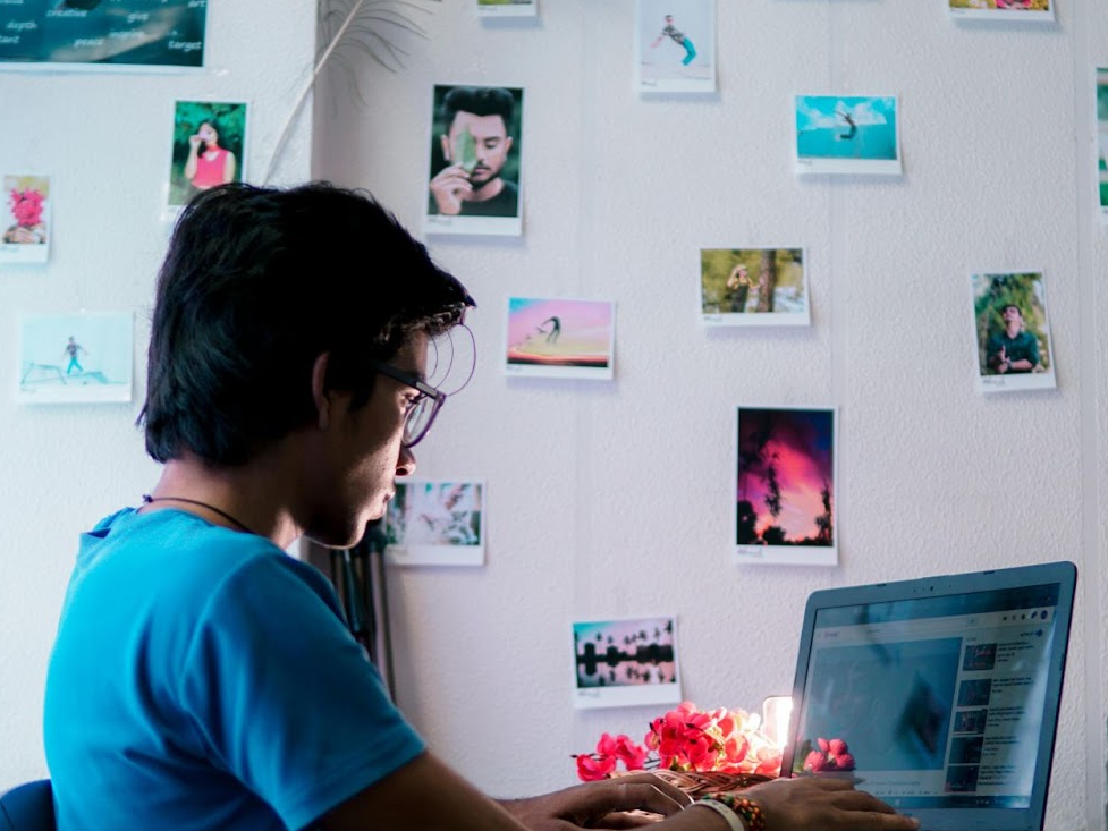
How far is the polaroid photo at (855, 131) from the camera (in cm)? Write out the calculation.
Edge pixels: (794, 136), (898, 136)
Real size ~ 16.8 cm
Size in the image = 898 - 794 = 104 px
Focal length ~ 1530 px
Depth = focal length * real size / size in the image = 1530 * 16.8 / 104 = 247.2 cm
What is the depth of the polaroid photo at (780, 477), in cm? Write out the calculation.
Edge pixels: (789, 408), (788, 565)
Real size ~ 24.6 cm
Size in the image = sqrt((789 - 788)**2 + (565 - 408)**2) = 157 px
Depth = focal length * real size / size in the image = 1530 * 24.6 / 157 = 239.7 cm
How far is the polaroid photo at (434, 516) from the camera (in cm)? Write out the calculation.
Edge pixels: (382, 521), (484, 521)
Real size ~ 15.9 cm
Size in the image = 484 - 382 = 102 px
Depth = focal length * real size / size in the image = 1530 * 15.9 / 102 = 238.5 cm
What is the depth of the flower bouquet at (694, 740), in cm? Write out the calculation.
Edge pixels: (573, 755), (783, 744)
Real size ~ 27.0 cm
Size in the image = sqrt((783 - 573)**2 + (755 - 744)**2) = 210 px
Depth = focal length * real size / size in the image = 1530 * 27.0 / 210 = 196.7 cm
